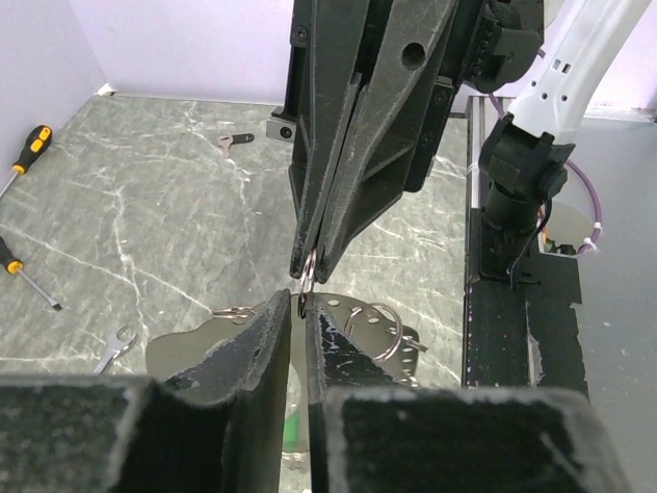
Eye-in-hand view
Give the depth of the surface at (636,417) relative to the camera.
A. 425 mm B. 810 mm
A
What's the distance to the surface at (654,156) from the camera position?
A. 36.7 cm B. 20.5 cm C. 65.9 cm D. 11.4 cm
C
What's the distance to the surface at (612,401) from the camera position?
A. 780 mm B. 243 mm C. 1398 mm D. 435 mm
D
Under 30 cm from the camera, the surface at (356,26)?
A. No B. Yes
B
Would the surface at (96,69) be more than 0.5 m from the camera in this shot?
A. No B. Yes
B
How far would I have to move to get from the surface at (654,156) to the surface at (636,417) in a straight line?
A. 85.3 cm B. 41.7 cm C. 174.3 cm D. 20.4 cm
B
